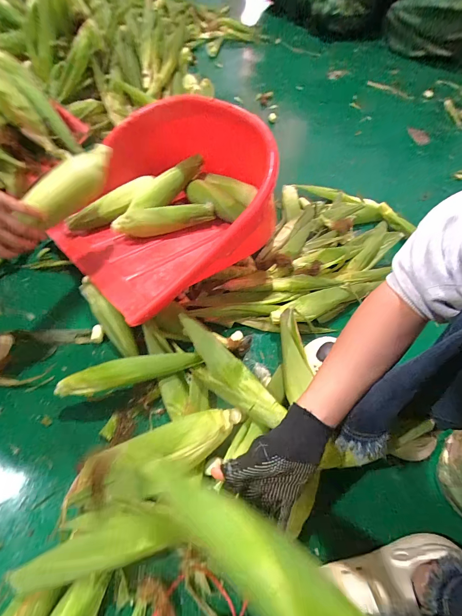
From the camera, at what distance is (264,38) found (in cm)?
150.4

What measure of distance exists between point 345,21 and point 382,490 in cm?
214.6

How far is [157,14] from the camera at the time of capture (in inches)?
48.48

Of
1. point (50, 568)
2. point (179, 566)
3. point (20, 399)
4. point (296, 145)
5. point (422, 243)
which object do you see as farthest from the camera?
point (296, 145)

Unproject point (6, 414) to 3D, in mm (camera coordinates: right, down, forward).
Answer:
(-386, 183, 501)

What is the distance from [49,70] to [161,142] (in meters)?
0.60

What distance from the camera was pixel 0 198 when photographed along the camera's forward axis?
417 millimetres

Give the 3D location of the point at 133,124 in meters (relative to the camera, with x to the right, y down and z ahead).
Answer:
(-0.232, -0.440, 0.696)

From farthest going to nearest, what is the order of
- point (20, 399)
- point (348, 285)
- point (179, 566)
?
point (348, 285), point (20, 399), point (179, 566)

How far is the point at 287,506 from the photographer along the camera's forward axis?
353mm

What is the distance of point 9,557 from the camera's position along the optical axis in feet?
1.32

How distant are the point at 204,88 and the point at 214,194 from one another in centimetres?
79.3

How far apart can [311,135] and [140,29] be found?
863mm

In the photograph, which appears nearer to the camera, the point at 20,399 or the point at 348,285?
the point at 20,399

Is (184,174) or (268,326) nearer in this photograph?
(268,326)

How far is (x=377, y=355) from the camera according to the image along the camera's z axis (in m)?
0.33

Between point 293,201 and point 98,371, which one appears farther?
point 293,201

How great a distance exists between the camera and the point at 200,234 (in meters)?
0.70

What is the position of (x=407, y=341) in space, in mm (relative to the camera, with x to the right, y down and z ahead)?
(201, 39, 332)

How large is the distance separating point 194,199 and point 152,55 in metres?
0.64

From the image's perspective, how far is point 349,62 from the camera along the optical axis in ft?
4.66

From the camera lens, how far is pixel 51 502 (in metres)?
0.45

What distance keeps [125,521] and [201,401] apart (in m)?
0.19
